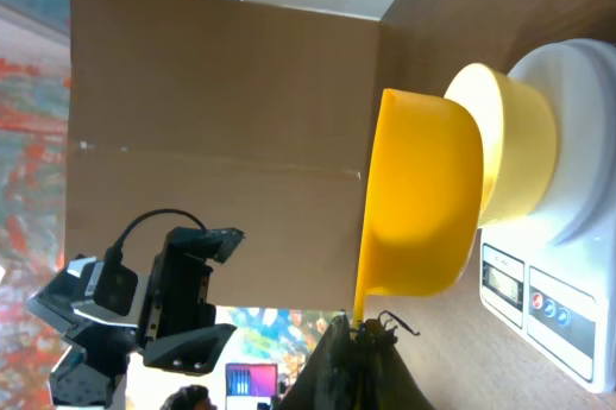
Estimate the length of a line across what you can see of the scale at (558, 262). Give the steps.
Real size ≈ 21.3 cm
Opposite edges: (543, 351), (590, 39)
Apparent size = √((590 - 543)² + (351 - 39)²) = 316 px
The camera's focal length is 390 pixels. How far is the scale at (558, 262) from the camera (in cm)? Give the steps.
Distance from the camera = focal length × real size / apparent size = 390 × 21.3 / 316 = 26.3 cm
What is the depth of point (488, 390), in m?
0.373
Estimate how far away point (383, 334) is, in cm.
8.1
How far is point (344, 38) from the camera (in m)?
1.014
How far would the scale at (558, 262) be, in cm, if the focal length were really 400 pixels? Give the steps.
Distance from the camera = focal length × real size / apparent size = 400 × 21.3 / 316 = 27.0 cm
